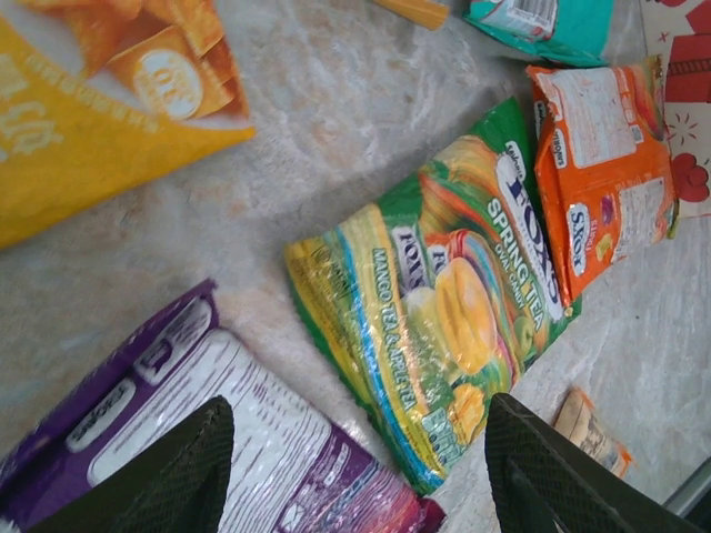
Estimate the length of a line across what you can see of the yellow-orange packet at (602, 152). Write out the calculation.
Real size ≈ 11.9 cm
Edge pixels: (592, 69), (616, 261)
Size in pixels = √((616 − 592)² + (261 − 69)²) = 193 px
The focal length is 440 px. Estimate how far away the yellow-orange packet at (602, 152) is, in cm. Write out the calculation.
Depth = focal length × real size / size in pixels = 440 × 11.9 / 193 = 27.1 cm
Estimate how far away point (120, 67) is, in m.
0.126
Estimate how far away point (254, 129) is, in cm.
15.9
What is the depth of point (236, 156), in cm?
16.8
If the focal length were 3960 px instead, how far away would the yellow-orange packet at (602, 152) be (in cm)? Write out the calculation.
Depth = focal length × real size / size in pixels = 3960 × 11.9 / 193 = 244.2 cm
